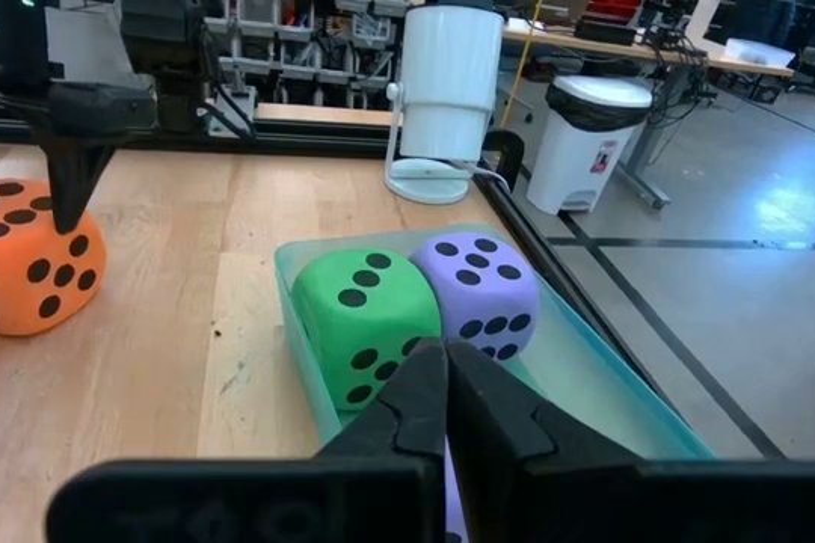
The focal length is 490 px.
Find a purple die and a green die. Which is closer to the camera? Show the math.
Purple die: pixel (476, 270), depth ~ 33.3 cm
Green die: pixel (365, 303), depth ~ 29.3 cm
Comparison: 29.3 < 33.3
Answer: green die
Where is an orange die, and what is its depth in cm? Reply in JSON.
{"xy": [14, 273], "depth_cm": 31.1}
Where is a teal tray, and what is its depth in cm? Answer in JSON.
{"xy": [566, 364], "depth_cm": 38.9}
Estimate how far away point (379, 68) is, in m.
2.28
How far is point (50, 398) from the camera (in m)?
0.30
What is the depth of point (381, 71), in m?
2.31
